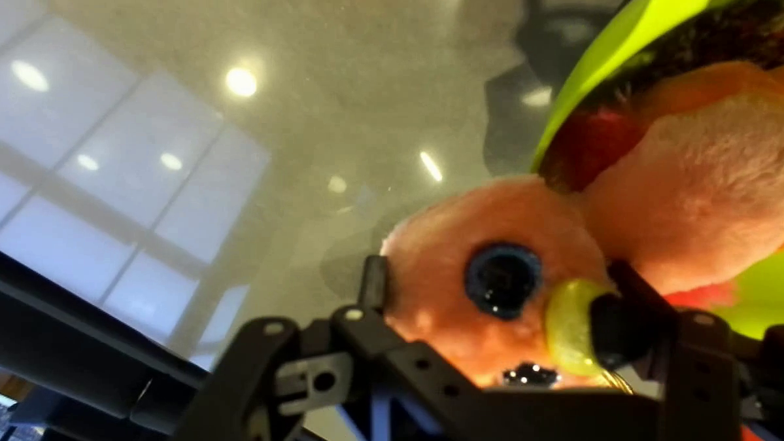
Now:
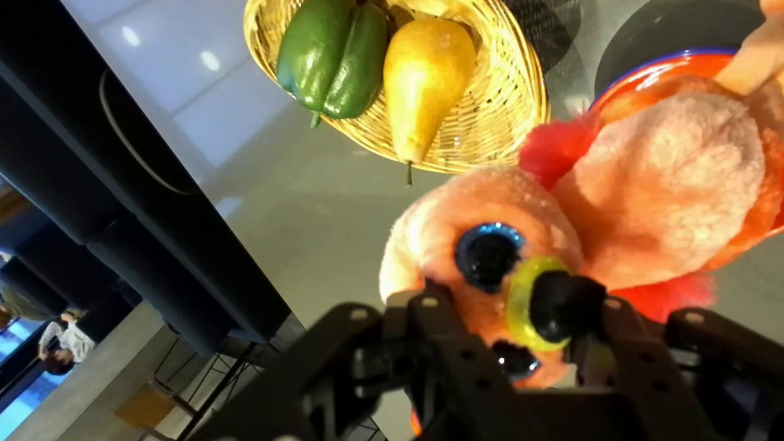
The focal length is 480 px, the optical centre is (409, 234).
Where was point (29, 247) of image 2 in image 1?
[57, 416]
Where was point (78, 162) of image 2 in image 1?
[99, 343]
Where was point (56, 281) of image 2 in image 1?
[96, 438]
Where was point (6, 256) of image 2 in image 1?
[40, 430]
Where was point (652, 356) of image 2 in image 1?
on the gripper
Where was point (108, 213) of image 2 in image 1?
[141, 380]
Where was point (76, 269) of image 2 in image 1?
[111, 420]
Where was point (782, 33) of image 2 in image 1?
out of view
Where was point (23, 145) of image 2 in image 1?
[45, 347]
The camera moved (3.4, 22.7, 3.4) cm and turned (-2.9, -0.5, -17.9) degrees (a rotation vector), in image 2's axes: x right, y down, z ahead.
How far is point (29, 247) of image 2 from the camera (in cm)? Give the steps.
Match in image 1: (57, 416)
Lens distortion: small
Without the rotation = (57, 416) rotated by (2.9, 0.5, 17.9) degrees = (33, 275)
Parallax in y = 275 − 247 = 28 px
Pixels from centre = 275 − 234 = 41 px
Depth = (focal length × move down − pixels from centre × move ahead) ÷ parallax = (480 × 22.7 − 41 × 3.4) ÷ 28 = (10896 − 139.4) ÷ 28 = 10756.6 ÷ 28 = 384.2 cm
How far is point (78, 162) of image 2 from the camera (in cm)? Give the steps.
Match in image 1: (99, 343)
Lens distortion: small
Without the rotation = (99, 343) rotated by (2.9, 0.5, 17.9) degrees = (92, 219)
Parallax in y = 219 − 162 = 57 px
Pixels from centre = 219 − 234 = -15 px
Depth = (focal length × move down − pixels from centre × move ahead) ÷ parallax = (480 × 22.7 − (-15) × 3.4) ÷ 57 = (10896 − (-51)) ÷ 57 = 10947 ÷ 57 = 192.1 cm
